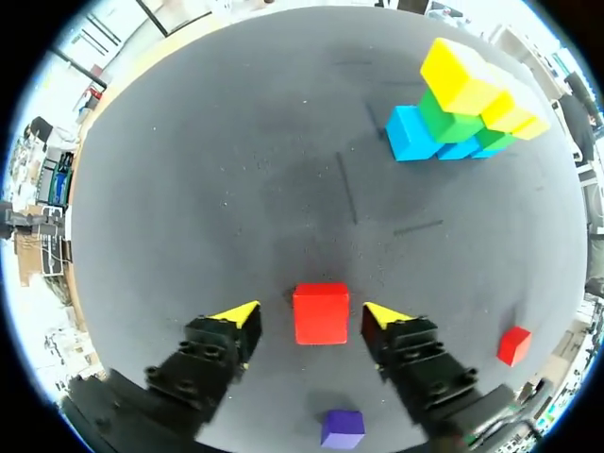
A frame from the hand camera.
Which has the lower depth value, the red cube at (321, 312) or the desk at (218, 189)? Going with the red cube.
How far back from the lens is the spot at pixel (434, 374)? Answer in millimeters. Close to 46 millimeters.
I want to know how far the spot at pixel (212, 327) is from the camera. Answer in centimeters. I'd say 7.1 centimeters.
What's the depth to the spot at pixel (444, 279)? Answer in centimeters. It's roughly 12.2 centimeters from the lens.
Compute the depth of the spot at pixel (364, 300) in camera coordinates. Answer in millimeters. About 125 millimeters from the camera.
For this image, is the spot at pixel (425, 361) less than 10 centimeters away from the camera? Yes
